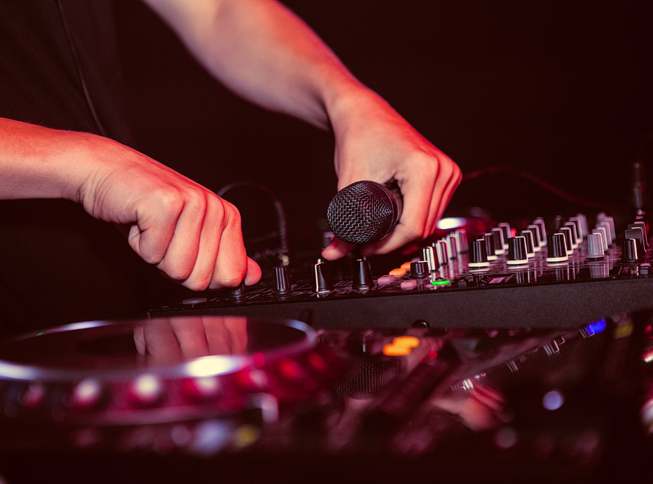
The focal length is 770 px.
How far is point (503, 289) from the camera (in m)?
0.440
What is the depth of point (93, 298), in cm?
63.6
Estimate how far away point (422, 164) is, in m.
0.589
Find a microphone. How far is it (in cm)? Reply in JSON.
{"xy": [365, 211], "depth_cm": 51.5}
